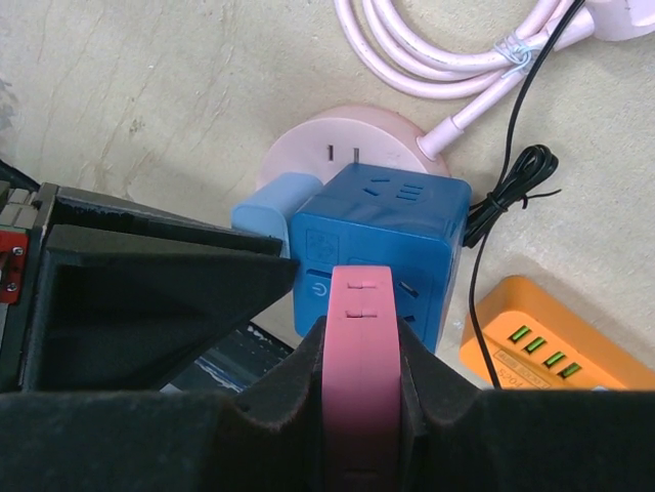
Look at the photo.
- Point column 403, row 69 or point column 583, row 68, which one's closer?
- Point column 583, row 68.
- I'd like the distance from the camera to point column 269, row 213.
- 18.5 cm.
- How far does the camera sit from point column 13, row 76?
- 31.0 cm.
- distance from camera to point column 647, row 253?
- 19.9 cm.
